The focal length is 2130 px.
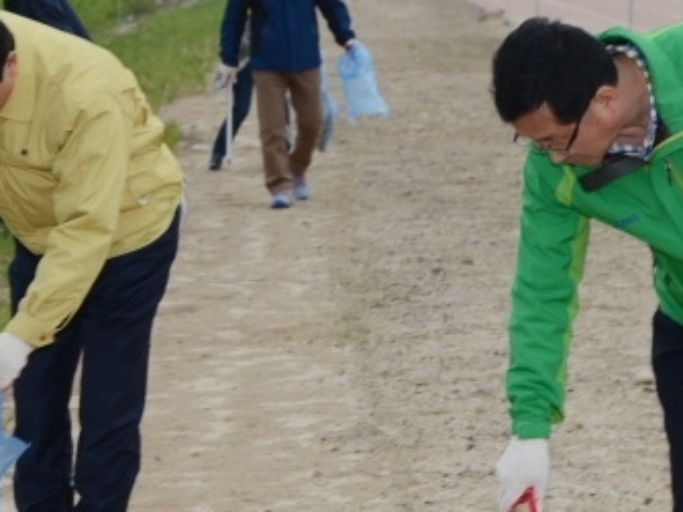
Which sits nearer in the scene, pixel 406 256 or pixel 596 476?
pixel 596 476

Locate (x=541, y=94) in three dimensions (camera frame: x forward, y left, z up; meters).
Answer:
(3.84, -0.36, 0.29)

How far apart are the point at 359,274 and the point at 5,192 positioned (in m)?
5.71

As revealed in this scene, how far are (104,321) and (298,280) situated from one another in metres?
5.45

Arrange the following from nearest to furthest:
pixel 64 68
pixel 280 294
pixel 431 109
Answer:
pixel 64 68, pixel 280 294, pixel 431 109

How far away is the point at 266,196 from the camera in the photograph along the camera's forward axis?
13769 mm

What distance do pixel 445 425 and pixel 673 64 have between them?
12.1ft

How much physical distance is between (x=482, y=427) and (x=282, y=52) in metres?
5.23

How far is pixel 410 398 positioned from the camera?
808 cm

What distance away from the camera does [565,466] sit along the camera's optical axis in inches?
275

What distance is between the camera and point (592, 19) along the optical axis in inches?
1428

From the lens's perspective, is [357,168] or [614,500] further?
[357,168]

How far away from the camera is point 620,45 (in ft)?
13.6

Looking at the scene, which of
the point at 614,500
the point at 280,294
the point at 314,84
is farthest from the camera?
the point at 314,84

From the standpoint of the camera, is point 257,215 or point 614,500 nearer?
point 614,500

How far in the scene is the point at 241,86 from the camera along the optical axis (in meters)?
14.6

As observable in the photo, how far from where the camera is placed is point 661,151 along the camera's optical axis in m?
4.07

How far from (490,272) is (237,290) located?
1275 millimetres

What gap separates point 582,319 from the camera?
9.47 metres

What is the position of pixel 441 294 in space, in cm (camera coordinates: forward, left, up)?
(1021, -47, -18)

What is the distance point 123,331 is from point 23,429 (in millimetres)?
449

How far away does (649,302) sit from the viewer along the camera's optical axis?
983cm

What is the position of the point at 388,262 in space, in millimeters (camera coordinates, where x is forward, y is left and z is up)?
(11189, -244, -32)
